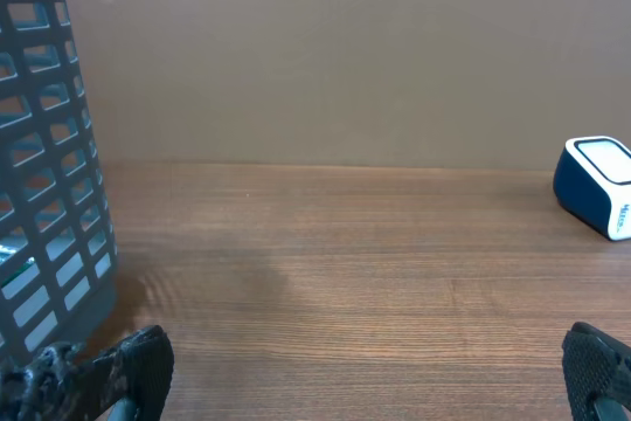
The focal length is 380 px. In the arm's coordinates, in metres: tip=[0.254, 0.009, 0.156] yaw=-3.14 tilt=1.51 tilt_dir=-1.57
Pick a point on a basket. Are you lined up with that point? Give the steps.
Basket: pixel (56, 249)
Spot straight below the gripper: below the picture
Error right in the picture ≈ -0.207 m
Error up in the picture ≈ 0.137 m
Picture right, in the arm's axes = (cos(yaw), sin(yaw)) = (cos(-3.14), sin(-3.14)) = (-1.000, -0.002)
Picture up, in the arm's axes = (-sin(yaw), cos(yaw)) = (0.002, -1.000)
Move = error right * picture right + error up * picture up = -0.207 * (-1.000, -0.002) + 0.137 * (0.002, -1.000) = (0.207, -0.137) m
Goal = tip + move = (0.254, 0.009) + (0.207, -0.137) = (0.461, -0.128) m
Length of the move = sqrt(0.207^2 + (-0.137)^2) = 0.248 m
Lined up (within 0.02 m)? 0.248 >= 0.02, so no
